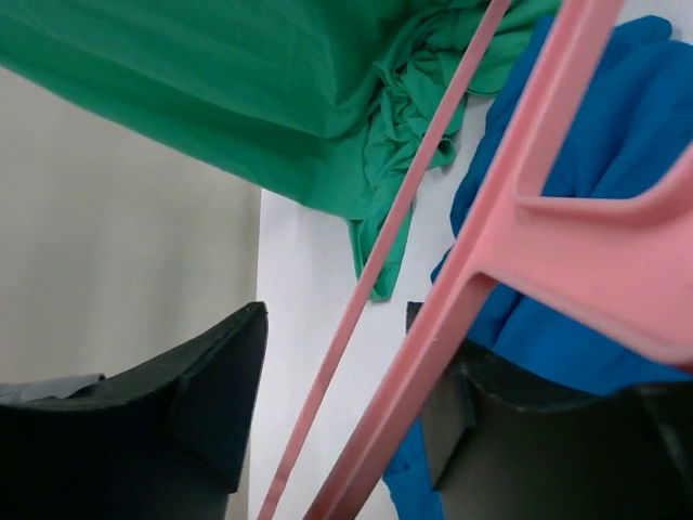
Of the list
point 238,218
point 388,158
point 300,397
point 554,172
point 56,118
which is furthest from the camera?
point 238,218

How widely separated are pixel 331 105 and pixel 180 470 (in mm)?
463

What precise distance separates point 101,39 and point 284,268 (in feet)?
1.114

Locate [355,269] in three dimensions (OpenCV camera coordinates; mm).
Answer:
(7, 3, 459)

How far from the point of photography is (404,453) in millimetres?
361

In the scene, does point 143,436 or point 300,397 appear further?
point 300,397

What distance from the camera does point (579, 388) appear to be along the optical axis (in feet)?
0.788

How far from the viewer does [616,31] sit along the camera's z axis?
276 mm

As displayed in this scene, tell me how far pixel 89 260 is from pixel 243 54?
346 mm

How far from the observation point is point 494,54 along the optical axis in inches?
14.60

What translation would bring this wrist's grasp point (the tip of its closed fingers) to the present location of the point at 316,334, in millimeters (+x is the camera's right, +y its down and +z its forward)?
(-35, 68, 374)

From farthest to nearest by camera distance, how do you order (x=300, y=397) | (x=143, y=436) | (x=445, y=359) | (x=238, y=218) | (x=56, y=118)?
(x=238, y=218) > (x=56, y=118) > (x=300, y=397) > (x=445, y=359) > (x=143, y=436)

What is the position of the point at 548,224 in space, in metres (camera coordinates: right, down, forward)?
(0.033, -0.007, 0.071)

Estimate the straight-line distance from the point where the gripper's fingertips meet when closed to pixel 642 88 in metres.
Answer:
0.245

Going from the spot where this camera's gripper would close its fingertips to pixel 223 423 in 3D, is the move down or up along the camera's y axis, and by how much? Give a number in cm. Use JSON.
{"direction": "down", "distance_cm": 2.2}

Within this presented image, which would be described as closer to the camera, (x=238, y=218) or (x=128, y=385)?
(x=128, y=385)

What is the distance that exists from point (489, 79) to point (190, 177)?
19.66 inches

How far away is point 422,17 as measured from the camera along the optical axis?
0.412m

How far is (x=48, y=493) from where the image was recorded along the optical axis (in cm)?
5.0

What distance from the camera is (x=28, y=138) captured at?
0.554m

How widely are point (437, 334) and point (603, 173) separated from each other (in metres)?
0.233

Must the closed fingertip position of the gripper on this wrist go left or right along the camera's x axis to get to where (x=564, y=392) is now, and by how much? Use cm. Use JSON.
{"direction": "right", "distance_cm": 4.1}

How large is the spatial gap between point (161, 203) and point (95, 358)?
0.799 ft

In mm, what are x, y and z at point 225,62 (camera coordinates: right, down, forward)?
(-126, -208, 429)

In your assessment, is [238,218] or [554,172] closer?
[554,172]

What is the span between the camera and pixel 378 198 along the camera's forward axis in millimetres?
438

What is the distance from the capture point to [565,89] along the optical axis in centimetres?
7.6
